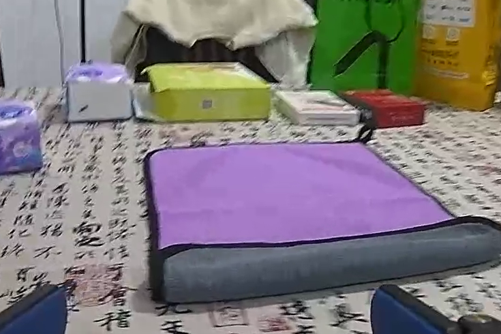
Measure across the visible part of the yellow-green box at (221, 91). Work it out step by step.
Physical size ≈ 17.4 cm
Edges: (152, 93), (270, 90)
Size in pixels = √((270 − 152)² + (93 − 90)²) = 118 px
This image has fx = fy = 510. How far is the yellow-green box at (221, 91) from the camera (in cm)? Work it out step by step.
Depth = focal length × physical size / size in pixels = 510 × 17.4 / 118 = 75.2 cm
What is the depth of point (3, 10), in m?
1.501
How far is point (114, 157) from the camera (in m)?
0.596
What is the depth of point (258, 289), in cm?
34.2
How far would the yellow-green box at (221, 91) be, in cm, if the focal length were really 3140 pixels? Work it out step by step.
Depth = focal length × physical size / size in pixels = 3140 × 17.4 / 118 = 463.0 cm
